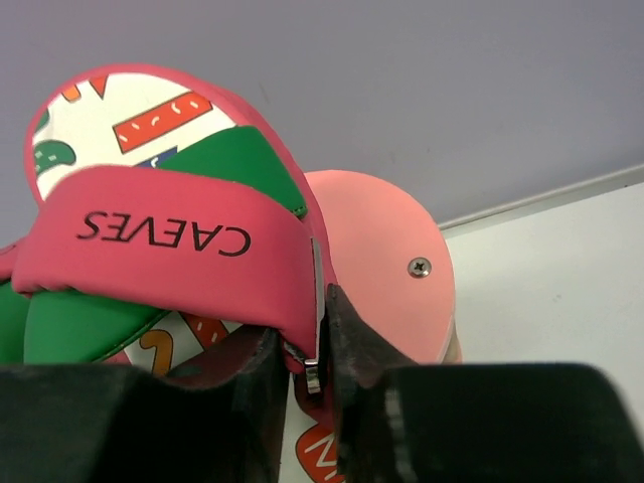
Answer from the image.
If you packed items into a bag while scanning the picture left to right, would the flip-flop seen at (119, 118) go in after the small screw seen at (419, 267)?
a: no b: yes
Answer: a
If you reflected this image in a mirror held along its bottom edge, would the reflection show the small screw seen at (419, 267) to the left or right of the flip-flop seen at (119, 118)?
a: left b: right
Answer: b
